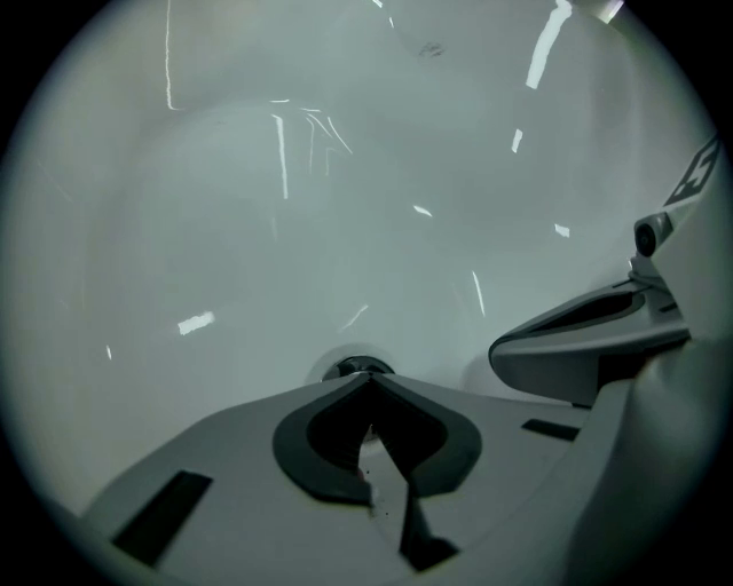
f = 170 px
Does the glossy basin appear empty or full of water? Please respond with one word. Empty
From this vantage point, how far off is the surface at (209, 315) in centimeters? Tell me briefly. 10.3 cm from the camera.
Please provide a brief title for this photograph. Gripper Above a Glossy White Basin
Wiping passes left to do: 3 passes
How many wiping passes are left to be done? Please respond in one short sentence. There are 3 passes left to be done.
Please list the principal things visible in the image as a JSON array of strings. ["white glossy basin", "drain", "gray and black gripper parts", "black-and-white marker", "light reflections"]
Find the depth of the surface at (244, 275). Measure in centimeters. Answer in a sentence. It's 12.1 cm away.
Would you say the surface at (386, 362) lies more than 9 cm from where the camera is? yes
